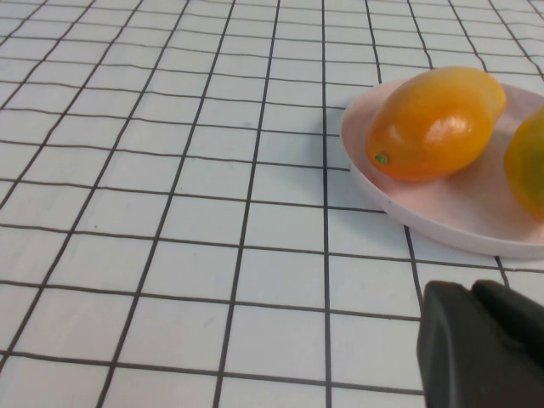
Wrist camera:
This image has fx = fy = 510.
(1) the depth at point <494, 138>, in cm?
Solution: 37.3 cm
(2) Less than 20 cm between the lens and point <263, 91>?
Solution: no
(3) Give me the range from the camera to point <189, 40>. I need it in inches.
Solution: 19.1 in
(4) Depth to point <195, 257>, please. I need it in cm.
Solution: 28.5 cm
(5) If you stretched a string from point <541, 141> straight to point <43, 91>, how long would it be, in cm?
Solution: 35.7 cm
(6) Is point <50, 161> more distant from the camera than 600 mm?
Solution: no
